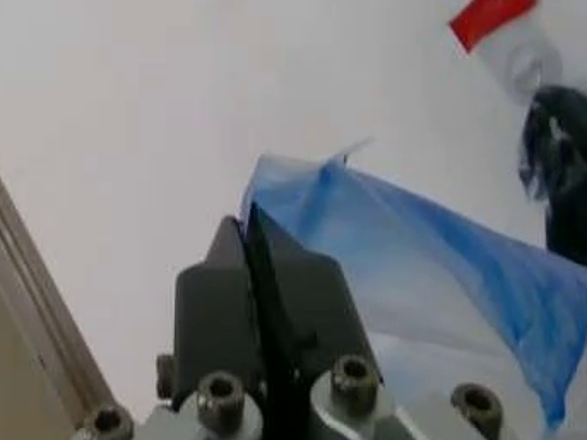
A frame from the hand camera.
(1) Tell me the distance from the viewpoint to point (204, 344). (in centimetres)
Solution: Approximately 9.8 centimetres.
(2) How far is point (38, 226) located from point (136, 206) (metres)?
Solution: Approximately 0.285 metres.
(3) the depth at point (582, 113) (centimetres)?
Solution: Approximately 43.8 centimetres.
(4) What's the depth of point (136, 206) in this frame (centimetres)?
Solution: Approximately 76.9 centimetres.
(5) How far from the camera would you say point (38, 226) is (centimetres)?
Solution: Approximately 93.4 centimetres.
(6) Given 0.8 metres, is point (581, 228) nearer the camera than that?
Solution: Yes.
